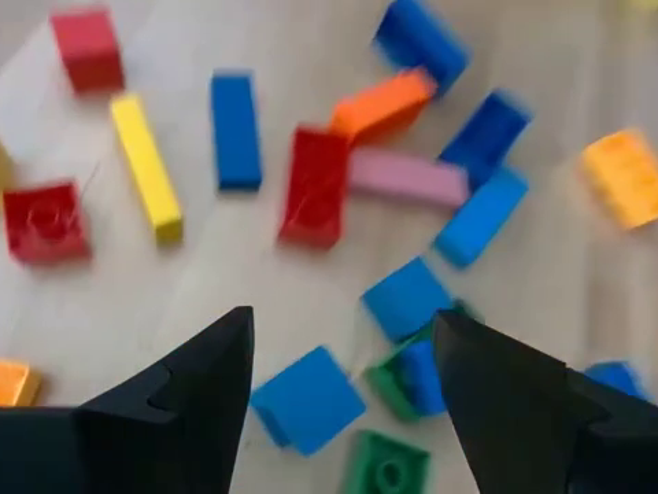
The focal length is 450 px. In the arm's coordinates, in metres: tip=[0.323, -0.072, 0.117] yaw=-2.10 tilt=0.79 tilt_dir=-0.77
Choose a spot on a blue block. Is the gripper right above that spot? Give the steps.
Blue block: at (307, 404)
Spot straight below the gripper: (279, 368)
Error right in the image ≈ 0.011 m
Error up in the image ≈ -0.012 m
Image right, in the arm's axes = (cos(yaw), sin(yaw)) = (cos(-2.10), sin(-2.10)) = (-0.505, -0.863)
Image up, in the arm's axes = (-sin(yaw), cos(yaw)) = (0.863, -0.505)
Move = error right × image right + error up × image up = 0.011 × (-0.505, -0.863) + (-0.012) × (0.863, -0.505) = (-0.016, -0.003) m
Goal = tip + move = (0.323, -0.072) + (-0.016, -0.003) = (0.307, -0.075) m
Distance to move = √((-0.016)² + (-0.003)²) = 0.016 m
Lined up (within 0.02 m)? 0.016 < 0.02, so yes
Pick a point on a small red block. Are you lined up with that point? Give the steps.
Small red block: at (43, 210)
Spot straight below the gripper: (279, 368)
Error right in the image ≈ -0.106 m
Error up in the image ≈ 0.074 m
Image right, in the arm's axes = (cos(yaw), sin(yaw)) = (cos(-2.10), sin(-2.10)) = (-0.505, -0.863)
Image up, in the arm's axes = (-sin(yaw), cos(yaw)) = (0.863, -0.505)
Move = error right × image right + error up × image up = -0.106 × (-0.505, -0.863) + 0.074 × (0.863, -0.505) = (0.117, 0.054) m
Goal = tip + move = (0.323, -0.072) + (0.117, 0.054) = (0.440, -0.018) m
Distance to move = √(0.117² + 0.054²) = 0.129 m
Lined up (within 0.02 m)? 0.129 ≥ 0.02, so no
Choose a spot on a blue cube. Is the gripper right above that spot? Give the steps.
Blue cube: at (466, 235)
Spot straight below the gripper: (279, 368)
Error right in the image ≈ 0.120 m
Error up in the image ≈ 0.086 m
Image right, in the arm's axes = (cos(yaw), sin(yaw)) = (cos(-2.10), sin(-2.10)) = (-0.505, -0.863)
Image up, in the arm's axes = (-sin(yaw), cos(yaw)) = (0.863, -0.505)
Move = error right × image right + error up × image up = 0.120 × (-0.505, -0.863) + 0.086 × (0.863, -0.505) = (0.014, -0.147) m
Goal = tip + move = (0.323, -0.072) + (0.014, -0.147) = (0.337, -0.219) m
Distance to move = √(0.014² + (-0.147)²) = 0.148 m
Lined up (within 0.02 m)? 0.148 ≥ 0.02, so no
